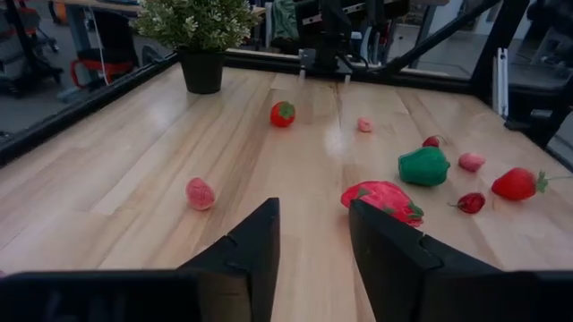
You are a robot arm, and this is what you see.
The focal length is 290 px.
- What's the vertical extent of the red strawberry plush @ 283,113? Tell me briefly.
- Its top is 1.3 inches up.
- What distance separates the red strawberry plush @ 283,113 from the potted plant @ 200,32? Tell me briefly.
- 7.4 inches or so.
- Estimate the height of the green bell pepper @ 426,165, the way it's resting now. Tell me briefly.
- It stands 1.7 inches high.
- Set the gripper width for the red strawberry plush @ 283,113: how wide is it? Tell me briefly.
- Maybe 1.5 inches.
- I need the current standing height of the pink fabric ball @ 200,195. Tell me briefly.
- Its top is 0.8 inches up.
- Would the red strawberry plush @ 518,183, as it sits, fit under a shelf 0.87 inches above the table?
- No.
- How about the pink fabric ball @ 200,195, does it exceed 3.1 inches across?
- No.
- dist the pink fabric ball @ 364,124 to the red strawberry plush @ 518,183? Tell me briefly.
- approx 8.6 inches
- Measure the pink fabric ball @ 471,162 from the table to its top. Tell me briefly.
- It's 0.8 inches tall.
